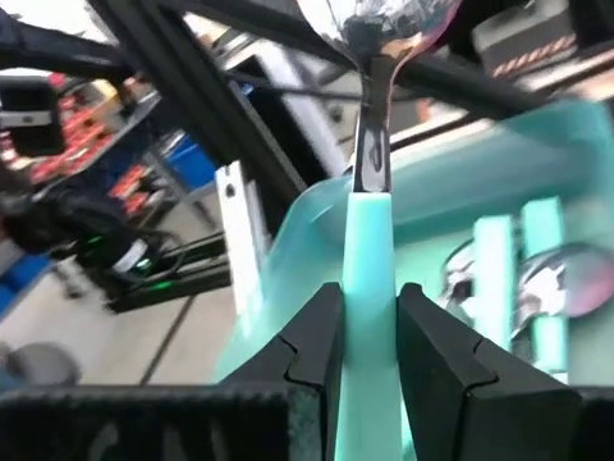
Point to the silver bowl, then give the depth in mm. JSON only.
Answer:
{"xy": [381, 19], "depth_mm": 107}

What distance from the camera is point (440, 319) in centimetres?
8.1

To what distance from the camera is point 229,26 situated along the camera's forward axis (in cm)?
22.7

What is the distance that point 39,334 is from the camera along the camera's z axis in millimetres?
2248

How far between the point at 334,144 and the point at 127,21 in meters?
1.065

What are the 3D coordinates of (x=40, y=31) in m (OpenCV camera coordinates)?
(-0.275, -0.206, 0.440)

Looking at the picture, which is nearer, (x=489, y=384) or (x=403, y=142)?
(x=489, y=384)

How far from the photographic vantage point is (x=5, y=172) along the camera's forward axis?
0.349 metres

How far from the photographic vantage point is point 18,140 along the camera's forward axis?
1.087 feet

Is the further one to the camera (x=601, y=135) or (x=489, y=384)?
(x=601, y=135)

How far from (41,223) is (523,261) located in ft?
1.310

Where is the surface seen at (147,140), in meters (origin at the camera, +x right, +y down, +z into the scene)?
(-0.201, -0.114, 0.535)

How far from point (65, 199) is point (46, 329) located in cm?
230.1

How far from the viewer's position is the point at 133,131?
1.690 feet

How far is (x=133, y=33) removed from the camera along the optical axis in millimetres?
243

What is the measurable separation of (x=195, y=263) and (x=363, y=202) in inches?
14.33

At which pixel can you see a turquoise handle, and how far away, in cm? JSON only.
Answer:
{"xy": [369, 243], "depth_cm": 10.0}

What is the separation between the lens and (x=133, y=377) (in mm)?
1851

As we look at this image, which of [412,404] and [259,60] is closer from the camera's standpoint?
[412,404]
